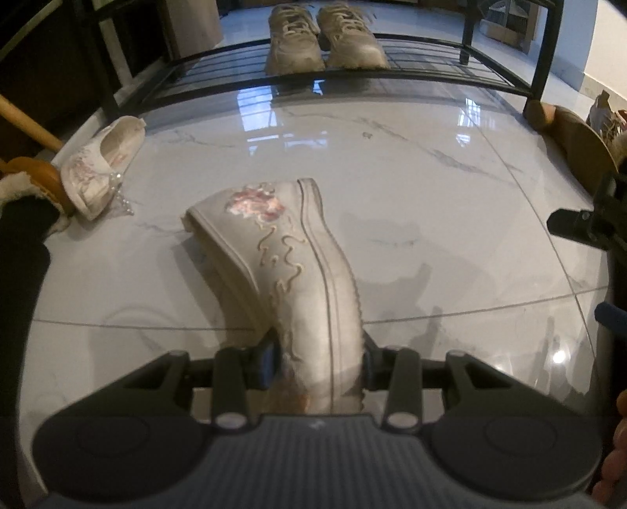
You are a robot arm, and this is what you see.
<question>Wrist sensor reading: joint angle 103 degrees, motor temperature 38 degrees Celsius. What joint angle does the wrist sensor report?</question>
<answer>The wrist sensor reports a joint angle of 103 degrees.</answer>
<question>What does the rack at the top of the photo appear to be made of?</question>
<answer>The rack appears to be made of black metal.</answer>
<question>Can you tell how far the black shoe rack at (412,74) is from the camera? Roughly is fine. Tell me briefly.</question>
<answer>14 inches or so.</answer>
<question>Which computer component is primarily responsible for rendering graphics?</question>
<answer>The graphics processing unit (GPU)</answer>
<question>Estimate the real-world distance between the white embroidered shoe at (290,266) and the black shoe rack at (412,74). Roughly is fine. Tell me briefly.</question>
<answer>About 15 inches.</answer>
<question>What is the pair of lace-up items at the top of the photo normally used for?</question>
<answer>Wearing on the feet</answer>
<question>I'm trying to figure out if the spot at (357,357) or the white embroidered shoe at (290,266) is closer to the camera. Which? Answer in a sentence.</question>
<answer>I'd say the spot at (357,357).</answer>
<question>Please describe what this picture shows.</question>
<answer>A gripper holds a pale embroidered shoe above a glossy, marbled tile floor, with other footwear lying around and a pair of sneakers on a rack in the background.</answer>
